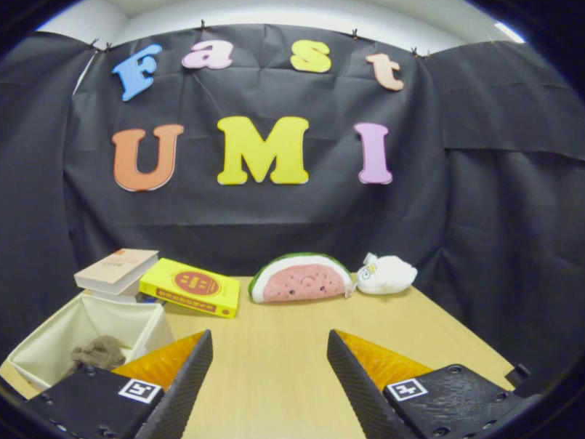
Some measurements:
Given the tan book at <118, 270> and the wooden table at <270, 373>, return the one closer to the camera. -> The wooden table.
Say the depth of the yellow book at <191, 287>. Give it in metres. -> 0.577 m.
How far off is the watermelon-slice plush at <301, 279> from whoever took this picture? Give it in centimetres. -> 62.6 cm.
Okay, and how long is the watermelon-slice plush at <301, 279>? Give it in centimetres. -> 27.1 cm.
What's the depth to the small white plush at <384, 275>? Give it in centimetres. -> 64.1 cm.
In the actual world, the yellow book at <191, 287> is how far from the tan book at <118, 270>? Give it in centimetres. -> 23.7 cm.
